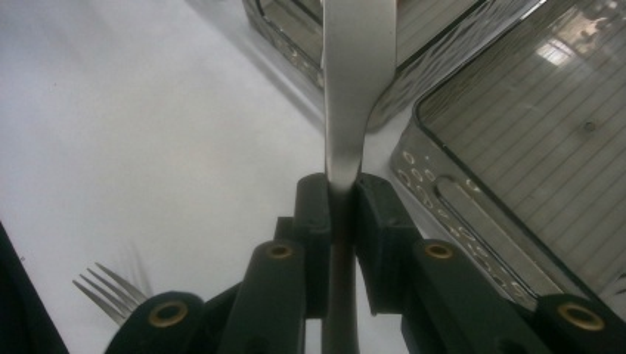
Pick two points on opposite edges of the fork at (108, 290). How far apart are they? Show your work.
Physical size: about 2.3 cm
Edge pixels: (96, 304), (121, 277)
Apparent size = sqrt((121 - 96)^2 + (304 - 277)^2) = 37 px
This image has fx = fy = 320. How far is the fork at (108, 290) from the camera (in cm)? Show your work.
Distance = focal length * physical size / apparent size = 320 * 2.3 / 37 = 19.9 cm
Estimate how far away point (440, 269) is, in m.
0.059
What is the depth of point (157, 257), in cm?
22.2
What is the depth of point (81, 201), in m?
0.236
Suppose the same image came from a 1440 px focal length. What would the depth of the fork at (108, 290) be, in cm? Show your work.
Distance = focal length * physical size / apparent size = 1440 * 2.3 / 37 = 89.5 cm
